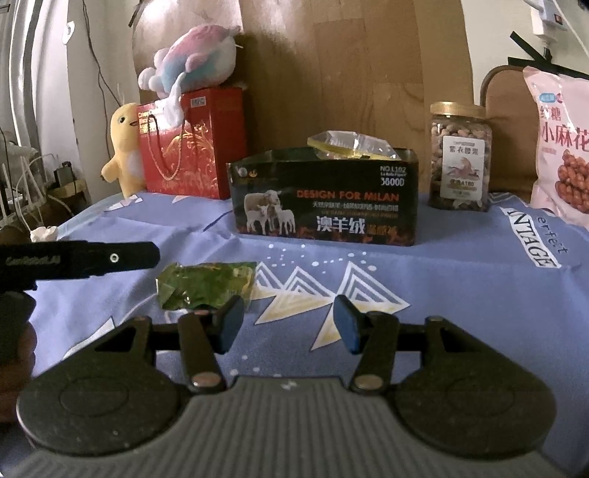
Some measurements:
depth of the point at (x=274, y=107)
47.3 cm
The point at (x=469, y=199) and the point at (x=360, y=233): which of them is farther from the lens?
the point at (x=469, y=199)
What depth does the camera see the point at (x=362, y=278) at?
20.8 cm
